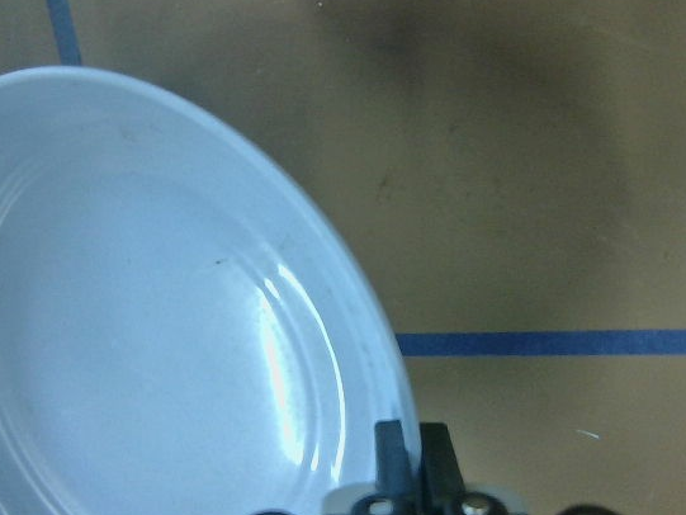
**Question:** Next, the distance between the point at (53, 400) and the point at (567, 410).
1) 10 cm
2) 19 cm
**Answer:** 2

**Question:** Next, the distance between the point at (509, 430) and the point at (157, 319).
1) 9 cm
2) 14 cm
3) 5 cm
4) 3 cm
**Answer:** 2

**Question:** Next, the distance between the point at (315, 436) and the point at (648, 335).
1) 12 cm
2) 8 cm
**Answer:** 1

